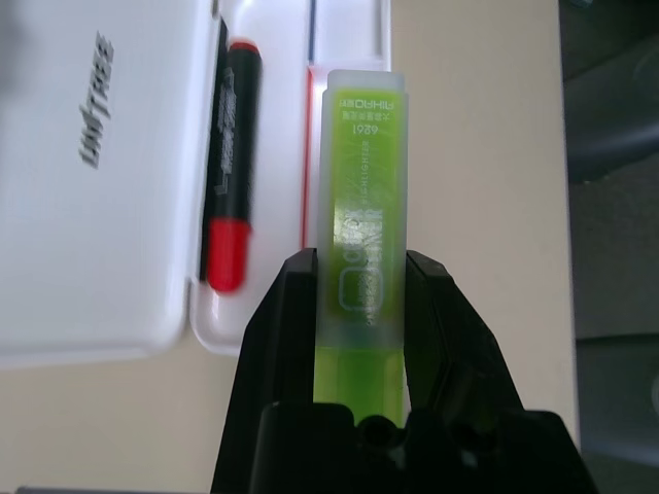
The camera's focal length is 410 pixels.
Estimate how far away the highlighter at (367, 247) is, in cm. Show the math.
Real size ~ 2.5 cm
Edge pixels: (316, 247), (405, 247)
Apparent size = 405 - 316 = 89 px
Depth = focal length * real size / apparent size = 410 * 2.5 / 89 = 11.5 cm
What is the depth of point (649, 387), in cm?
27.5
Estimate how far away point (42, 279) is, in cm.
13.8
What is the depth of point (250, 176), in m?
0.193
